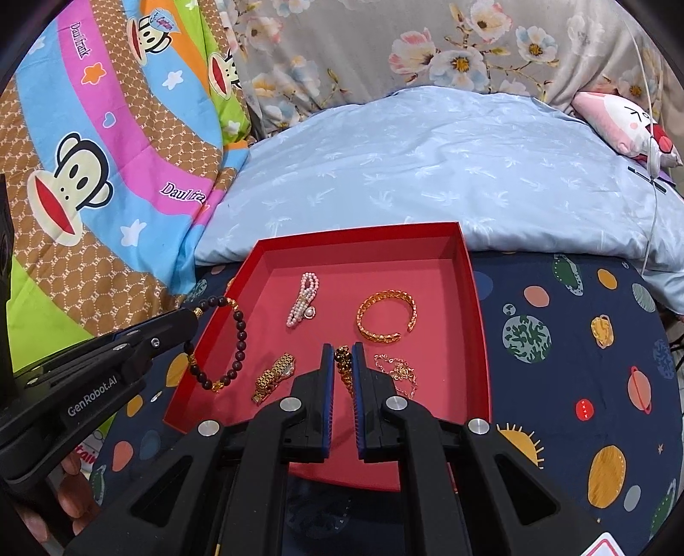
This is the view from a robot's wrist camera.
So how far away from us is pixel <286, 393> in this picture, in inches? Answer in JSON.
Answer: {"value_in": 8.6}
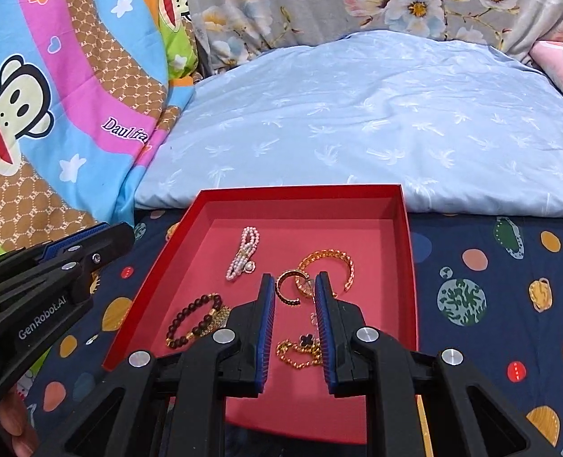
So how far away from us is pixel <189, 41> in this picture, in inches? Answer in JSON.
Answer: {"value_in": 28.8}
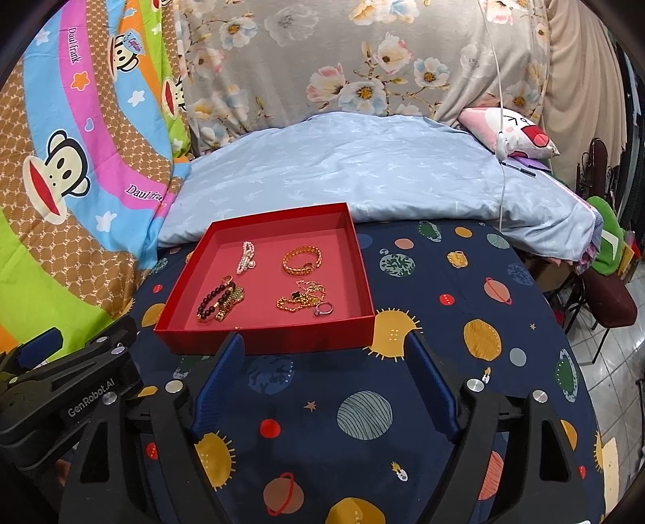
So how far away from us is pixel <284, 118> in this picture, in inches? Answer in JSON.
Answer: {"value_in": 38.9}
